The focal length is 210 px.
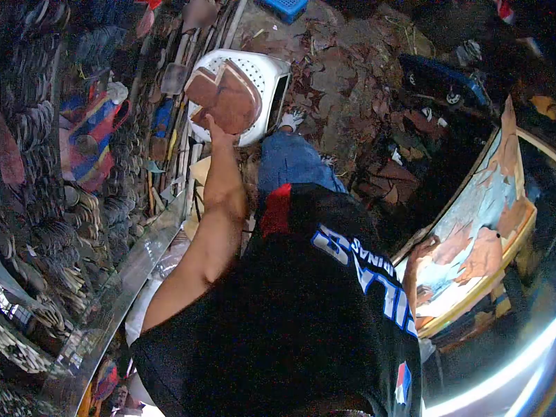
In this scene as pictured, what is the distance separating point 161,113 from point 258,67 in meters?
0.757

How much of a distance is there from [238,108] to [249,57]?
18.0cm

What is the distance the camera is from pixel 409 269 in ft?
1.744

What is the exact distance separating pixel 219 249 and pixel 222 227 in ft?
0.143

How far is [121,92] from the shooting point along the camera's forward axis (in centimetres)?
63.3

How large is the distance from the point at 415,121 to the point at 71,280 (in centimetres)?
180.4

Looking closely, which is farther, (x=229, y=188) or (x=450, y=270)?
(x=450, y=270)

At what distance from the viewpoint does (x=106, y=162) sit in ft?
2.288

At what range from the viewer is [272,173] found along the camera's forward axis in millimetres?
601

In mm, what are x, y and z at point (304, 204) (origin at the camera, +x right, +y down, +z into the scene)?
(51, -8, 417)

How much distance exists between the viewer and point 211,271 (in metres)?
0.214

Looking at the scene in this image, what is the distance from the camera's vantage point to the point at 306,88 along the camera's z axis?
3.557 ft

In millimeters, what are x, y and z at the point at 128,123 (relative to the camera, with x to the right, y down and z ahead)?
(-713, -421, 793)

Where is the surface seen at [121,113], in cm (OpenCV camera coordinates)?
(-69.7, -44.2, 70.4)

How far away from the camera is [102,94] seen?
53.7 cm

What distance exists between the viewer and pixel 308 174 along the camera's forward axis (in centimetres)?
53.6

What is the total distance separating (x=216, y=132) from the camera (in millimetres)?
545

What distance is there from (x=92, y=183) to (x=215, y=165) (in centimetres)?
64.9

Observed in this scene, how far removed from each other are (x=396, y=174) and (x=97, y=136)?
1.375 metres
